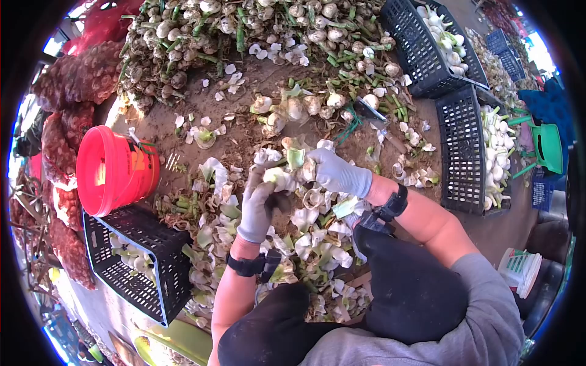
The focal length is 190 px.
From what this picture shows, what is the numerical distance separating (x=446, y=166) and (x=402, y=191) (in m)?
0.435

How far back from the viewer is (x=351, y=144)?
0.536 m

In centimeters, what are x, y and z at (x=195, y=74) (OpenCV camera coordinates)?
(-33.4, -38.7, 47.1)

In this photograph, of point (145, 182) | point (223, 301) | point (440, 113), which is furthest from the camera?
point (440, 113)

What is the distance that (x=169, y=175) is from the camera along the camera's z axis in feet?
1.701

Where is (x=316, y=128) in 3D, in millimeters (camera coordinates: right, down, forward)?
(62, -179, 524)

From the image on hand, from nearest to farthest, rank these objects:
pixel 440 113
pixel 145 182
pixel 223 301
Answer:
pixel 223 301 → pixel 145 182 → pixel 440 113

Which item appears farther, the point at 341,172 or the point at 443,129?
the point at 443,129

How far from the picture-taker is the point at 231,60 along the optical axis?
475mm

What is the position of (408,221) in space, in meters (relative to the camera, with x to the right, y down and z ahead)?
(0.201, 0.056, 0.286)

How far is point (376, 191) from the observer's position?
292 mm

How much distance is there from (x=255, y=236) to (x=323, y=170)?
0.157m

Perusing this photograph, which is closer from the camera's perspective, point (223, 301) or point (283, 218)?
point (223, 301)

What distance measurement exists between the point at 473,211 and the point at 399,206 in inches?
15.06

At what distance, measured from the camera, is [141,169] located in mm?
404

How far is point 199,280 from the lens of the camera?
0.500 meters

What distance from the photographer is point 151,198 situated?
0.514 meters

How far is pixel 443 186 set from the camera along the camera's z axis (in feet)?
1.722

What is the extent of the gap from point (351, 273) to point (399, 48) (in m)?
0.815

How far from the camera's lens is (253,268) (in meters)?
0.319

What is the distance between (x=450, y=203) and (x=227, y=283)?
69.9 centimetres

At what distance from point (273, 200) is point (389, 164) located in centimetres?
40.3

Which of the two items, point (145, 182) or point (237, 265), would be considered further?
point (145, 182)
